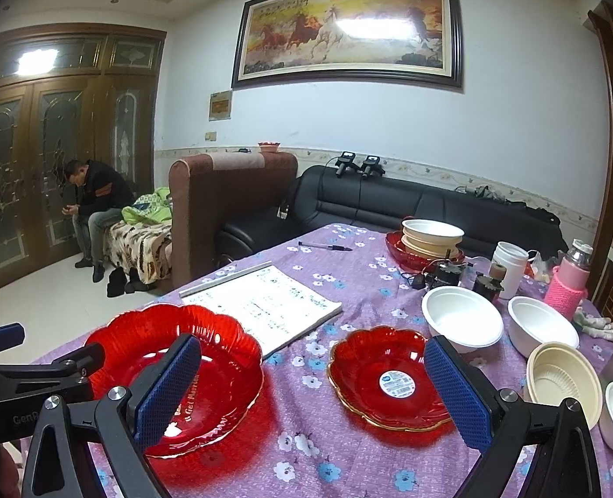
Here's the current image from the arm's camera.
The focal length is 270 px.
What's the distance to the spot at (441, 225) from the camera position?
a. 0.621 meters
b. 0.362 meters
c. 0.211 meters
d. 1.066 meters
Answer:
a. 0.621 meters
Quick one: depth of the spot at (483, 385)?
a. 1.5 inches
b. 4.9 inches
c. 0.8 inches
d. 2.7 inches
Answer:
d. 2.7 inches
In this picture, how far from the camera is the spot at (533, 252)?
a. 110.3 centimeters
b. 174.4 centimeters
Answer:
a. 110.3 centimeters
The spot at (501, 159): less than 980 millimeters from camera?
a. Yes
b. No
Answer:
b. No
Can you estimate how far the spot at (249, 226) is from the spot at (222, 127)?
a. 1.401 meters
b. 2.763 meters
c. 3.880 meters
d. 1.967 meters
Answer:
a. 1.401 meters
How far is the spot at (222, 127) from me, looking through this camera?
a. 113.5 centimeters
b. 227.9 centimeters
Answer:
b. 227.9 centimeters
